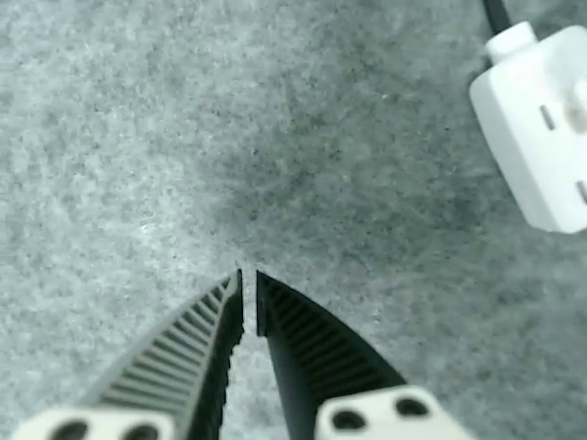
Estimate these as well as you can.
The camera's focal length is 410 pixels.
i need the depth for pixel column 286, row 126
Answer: 131 mm.
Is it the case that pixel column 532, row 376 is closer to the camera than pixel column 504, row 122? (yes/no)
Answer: No.
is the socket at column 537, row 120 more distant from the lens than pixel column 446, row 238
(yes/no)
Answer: No.
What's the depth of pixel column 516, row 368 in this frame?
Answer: 132 mm.
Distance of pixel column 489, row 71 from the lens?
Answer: 111 mm.
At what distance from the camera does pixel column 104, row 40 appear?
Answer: 134 mm.
